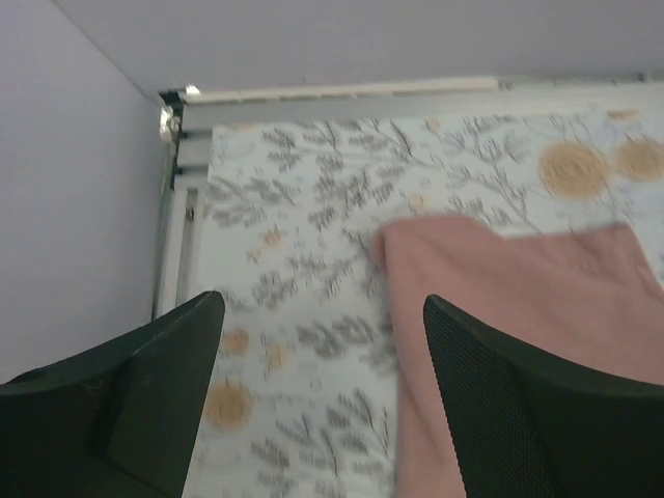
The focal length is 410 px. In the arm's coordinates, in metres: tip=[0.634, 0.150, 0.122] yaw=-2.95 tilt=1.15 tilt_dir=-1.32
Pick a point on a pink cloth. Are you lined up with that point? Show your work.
Pink cloth: at (579, 296)
Spot straight below the gripper: (344, 327)
Offset right in the picture ≈ 0.136 m
Offset up in the picture ≈ 0.016 m
Picture right, in the arm's axes = (cos(yaw), sin(yaw)) = (cos(-2.95), sin(-2.95)) = (-0.982, -0.190)
Picture up, in the arm's axes = (-sin(yaw), cos(yaw)) = (0.190, -0.982)
Move = offset right × picture right + offset up × picture up = 0.136 × (-0.982, -0.190) + 0.016 × (0.190, -0.982) = (-0.131, -0.042) m
Target = tip + move = (0.634, 0.150) + (-0.131, -0.042) = (0.503, 0.108) m
Length of the move = √((-0.131)² + (-0.042)²) = 0.138 m
Lined up (within 0.02 m)? 0.138 ≥ 0.02, so no
